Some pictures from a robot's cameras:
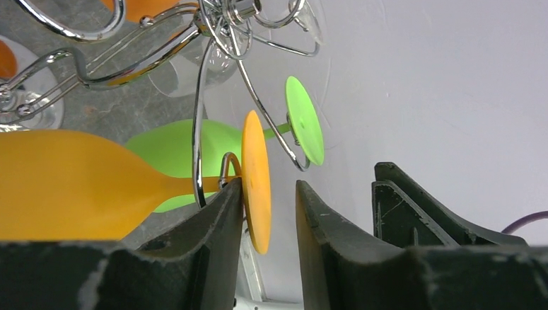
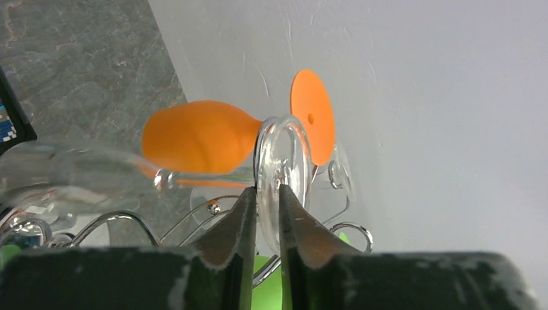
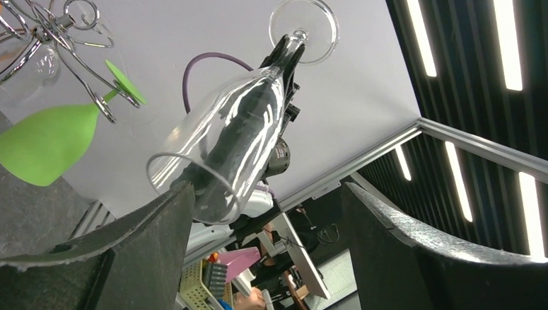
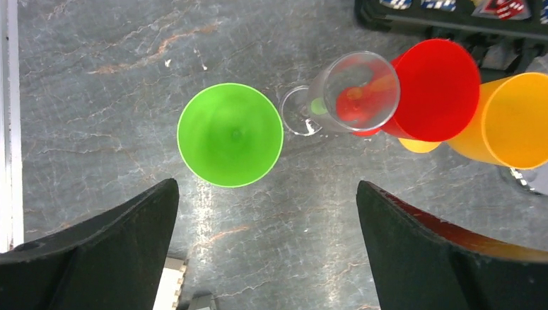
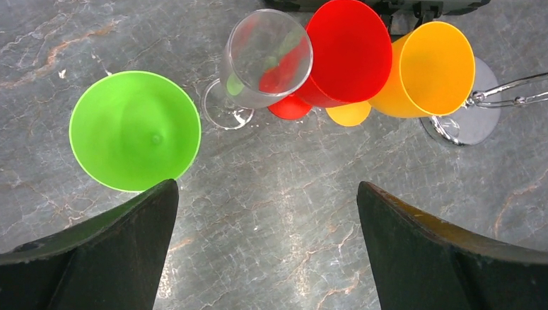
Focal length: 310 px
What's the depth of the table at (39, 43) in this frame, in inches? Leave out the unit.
13.0
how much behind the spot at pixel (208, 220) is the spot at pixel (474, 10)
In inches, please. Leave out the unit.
2.7
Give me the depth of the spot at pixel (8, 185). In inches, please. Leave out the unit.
12.7
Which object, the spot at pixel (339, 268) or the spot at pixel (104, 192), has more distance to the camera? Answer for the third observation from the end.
spot at pixel (339, 268)
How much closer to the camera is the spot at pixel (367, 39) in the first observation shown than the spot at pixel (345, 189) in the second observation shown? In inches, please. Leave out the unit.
6.0
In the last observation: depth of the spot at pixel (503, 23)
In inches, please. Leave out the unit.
19.7
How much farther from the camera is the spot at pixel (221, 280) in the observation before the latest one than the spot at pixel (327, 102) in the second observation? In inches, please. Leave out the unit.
6.0
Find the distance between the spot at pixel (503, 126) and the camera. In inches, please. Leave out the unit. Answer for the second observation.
20.9
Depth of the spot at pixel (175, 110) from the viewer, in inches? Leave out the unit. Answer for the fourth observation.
15.5
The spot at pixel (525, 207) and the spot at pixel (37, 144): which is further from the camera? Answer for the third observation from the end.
spot at pixel (525, 207)
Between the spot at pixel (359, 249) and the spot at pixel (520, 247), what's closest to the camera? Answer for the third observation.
spot at pixel (359, 249)
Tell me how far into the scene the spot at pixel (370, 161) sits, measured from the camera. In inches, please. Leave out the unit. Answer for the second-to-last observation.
16.6
